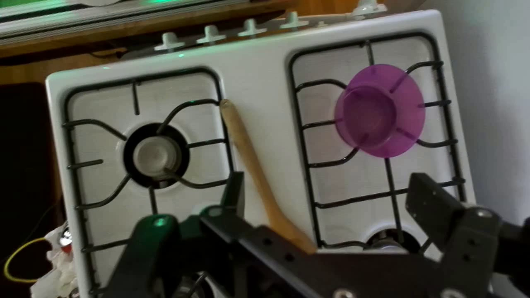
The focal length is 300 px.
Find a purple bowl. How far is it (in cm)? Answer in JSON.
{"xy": [369, 119], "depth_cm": 44.5}
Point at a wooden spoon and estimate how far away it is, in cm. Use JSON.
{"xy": [256, 171], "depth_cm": 43.6}
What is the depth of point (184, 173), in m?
0.47
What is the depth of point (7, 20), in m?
0.46
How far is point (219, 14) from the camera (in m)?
0.51
